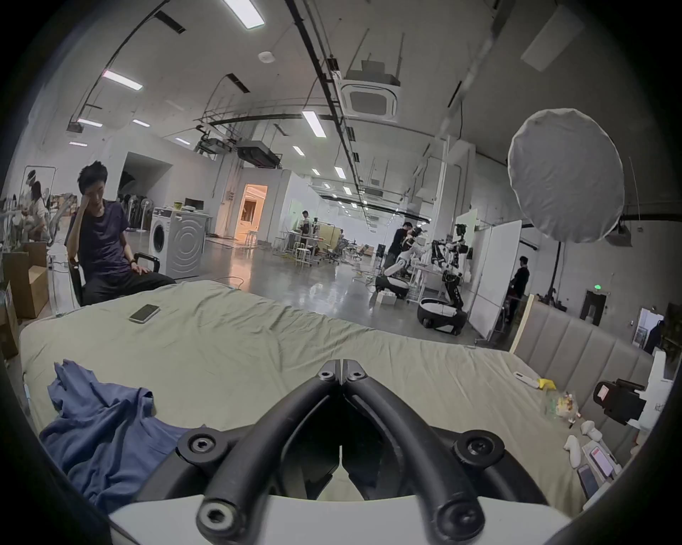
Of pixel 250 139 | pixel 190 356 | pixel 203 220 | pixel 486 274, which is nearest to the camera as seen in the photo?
pixel 190 356

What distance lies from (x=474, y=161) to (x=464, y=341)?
5964 mm

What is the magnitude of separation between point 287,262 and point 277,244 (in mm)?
1966

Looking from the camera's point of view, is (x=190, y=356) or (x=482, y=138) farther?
(x=482, y=138)

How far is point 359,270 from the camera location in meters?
6.33

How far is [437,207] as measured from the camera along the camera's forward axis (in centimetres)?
559.1

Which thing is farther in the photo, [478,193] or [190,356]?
[478,193]

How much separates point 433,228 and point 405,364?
5758 mm

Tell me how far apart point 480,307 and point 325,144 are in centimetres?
686.3

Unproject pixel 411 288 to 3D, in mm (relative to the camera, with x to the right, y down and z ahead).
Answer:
(1651, 349, 4538)

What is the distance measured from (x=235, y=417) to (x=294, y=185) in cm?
765.2

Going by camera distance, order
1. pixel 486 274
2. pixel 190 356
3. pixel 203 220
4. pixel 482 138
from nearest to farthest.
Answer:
1. pixel 190 356
2. pixel 203 220
3. pixel 486 274
4. pixel 482 138

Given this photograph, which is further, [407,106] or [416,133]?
[416,133]

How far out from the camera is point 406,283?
4.05 meters

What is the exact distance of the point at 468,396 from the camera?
0.51m

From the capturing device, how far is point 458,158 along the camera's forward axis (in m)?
3.69

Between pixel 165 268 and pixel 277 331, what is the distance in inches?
80.94

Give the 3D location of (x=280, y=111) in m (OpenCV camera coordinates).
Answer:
(-1.898, -5.029, 4.793)

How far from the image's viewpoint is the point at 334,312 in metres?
2.64

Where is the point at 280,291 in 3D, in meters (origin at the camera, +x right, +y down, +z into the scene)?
(-0.922, 0.281, 2.978)

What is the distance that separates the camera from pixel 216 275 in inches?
112.49

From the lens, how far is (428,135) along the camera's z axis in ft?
16.65

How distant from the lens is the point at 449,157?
12.516 ft
